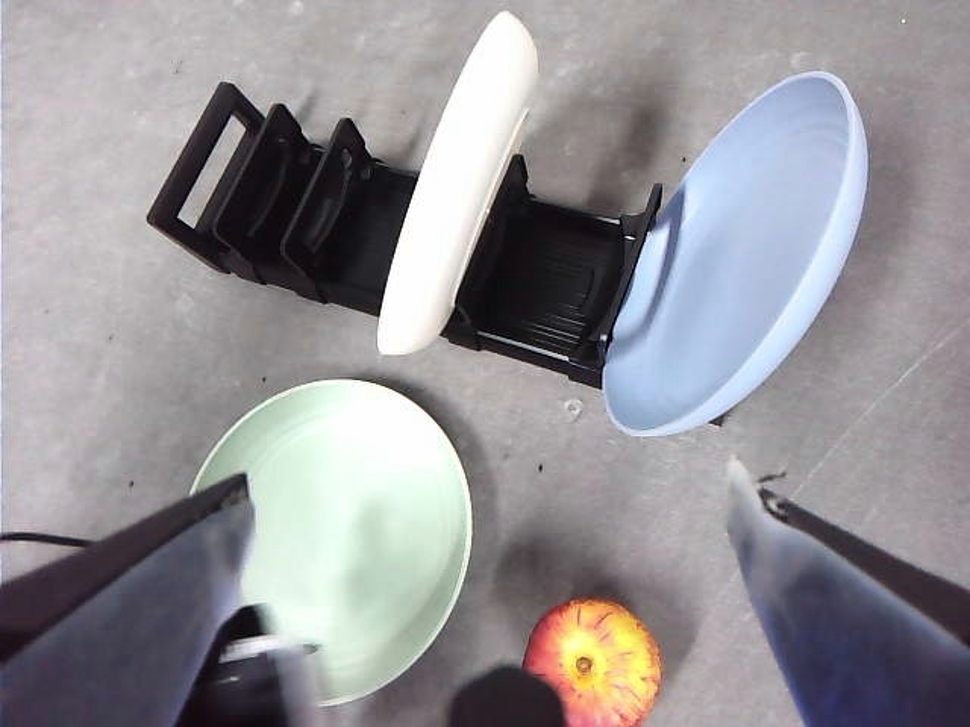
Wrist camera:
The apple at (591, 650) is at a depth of 0.34 meters.
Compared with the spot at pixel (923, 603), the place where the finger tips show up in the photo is higher.
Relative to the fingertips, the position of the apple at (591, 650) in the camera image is lower.
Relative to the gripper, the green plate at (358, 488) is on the left.
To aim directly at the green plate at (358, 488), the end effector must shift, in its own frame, down.
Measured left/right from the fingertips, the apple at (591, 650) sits 0.05 meters right.
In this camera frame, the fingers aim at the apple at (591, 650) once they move down.
